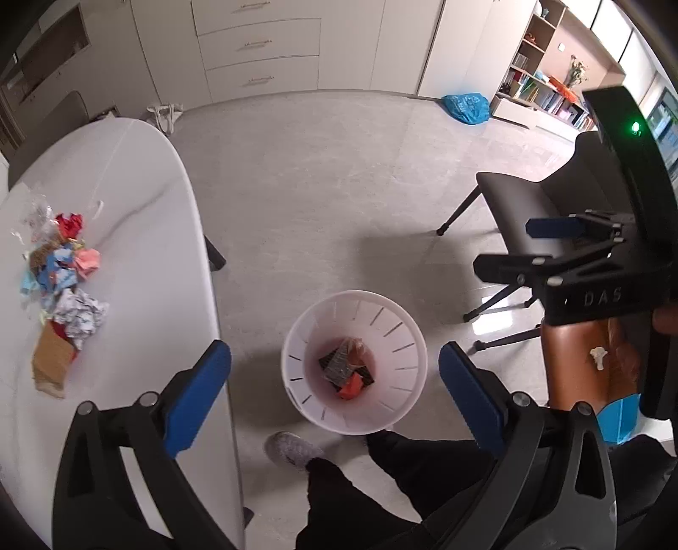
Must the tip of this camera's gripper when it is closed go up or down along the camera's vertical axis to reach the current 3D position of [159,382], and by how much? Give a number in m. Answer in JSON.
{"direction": "down", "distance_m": 0.064}

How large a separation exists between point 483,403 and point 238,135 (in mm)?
1701

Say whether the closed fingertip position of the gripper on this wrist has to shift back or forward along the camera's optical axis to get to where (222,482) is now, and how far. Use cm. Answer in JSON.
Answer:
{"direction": "forward", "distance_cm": 2.3}

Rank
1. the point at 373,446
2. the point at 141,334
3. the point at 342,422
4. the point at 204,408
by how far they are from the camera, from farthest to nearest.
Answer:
the point at 373,446 → the point at 342,422 → the point at 141,334 → the point at 204,408

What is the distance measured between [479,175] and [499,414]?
3.104 ft

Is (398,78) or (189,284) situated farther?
(398,78)

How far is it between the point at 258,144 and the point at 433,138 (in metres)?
1.134

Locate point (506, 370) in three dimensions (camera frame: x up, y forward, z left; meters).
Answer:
(-0.442, 0.938, -0.778)

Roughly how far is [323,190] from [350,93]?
1.075 metres

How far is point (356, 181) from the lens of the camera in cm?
125.8

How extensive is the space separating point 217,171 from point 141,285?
124.4cm

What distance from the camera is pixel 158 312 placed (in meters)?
0.207

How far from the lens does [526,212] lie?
2.342ft

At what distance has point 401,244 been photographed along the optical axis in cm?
113.1

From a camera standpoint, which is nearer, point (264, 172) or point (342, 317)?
point (342, 317)

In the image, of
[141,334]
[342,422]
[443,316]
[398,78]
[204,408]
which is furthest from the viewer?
[398,78]

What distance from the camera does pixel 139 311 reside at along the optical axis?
205mm

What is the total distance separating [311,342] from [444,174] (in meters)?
1.294

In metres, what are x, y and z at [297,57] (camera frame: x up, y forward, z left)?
(1.463, 1.288, 0.253)

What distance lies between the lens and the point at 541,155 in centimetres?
168.8

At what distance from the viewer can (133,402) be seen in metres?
0.170

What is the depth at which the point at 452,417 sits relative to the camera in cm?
85.0

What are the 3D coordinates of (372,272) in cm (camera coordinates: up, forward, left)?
(0.5, 106.4, -15.2)

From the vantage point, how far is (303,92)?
1.601 m

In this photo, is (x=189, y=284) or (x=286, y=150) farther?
(x=286, y=150)

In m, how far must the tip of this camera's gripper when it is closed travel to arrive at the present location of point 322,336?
0.449

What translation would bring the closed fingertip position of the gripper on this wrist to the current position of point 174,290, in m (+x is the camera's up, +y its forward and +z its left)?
(0.019, 0.087, 0.155)
